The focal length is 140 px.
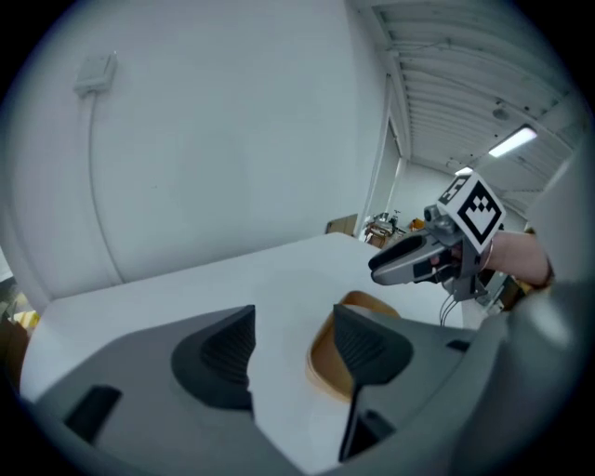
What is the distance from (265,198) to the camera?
1.722ft

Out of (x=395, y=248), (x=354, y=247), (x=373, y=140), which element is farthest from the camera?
(x=373, y=140)

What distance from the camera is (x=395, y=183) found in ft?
12.902

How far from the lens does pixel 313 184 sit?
2.329 ft

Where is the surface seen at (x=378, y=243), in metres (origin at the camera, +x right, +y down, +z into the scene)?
(1.379, 0.111, 2.148)

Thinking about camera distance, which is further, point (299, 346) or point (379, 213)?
point (379, 213)

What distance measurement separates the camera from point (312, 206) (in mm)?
775

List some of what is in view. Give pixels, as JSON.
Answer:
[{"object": "container", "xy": [326, 359]}]

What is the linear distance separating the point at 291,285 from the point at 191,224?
338 millimetres

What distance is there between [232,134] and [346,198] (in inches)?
36.83

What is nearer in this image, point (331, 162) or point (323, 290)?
point (323, 290)

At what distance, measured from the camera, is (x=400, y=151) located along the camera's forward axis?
123.00 inches

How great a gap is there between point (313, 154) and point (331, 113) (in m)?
0.267

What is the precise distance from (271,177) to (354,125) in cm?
78.1

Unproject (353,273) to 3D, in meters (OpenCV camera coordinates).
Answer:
(0.181, 0.118, 0.416)

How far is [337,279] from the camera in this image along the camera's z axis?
0.385 meters

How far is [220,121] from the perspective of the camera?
29.8 centimetres

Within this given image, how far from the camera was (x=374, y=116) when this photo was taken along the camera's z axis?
3.148 feet
